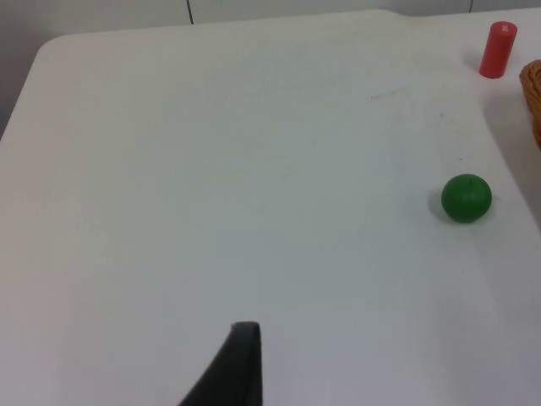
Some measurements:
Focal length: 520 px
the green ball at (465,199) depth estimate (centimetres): 46.4
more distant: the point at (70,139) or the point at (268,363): point at (70,139)
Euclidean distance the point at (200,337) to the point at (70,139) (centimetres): 30.2
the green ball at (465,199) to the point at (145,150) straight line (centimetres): 33.3
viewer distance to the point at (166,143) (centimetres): 57.8
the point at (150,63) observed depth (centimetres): 68.4
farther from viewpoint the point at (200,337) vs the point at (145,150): point at (145,150)
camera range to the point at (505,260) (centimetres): 45.8
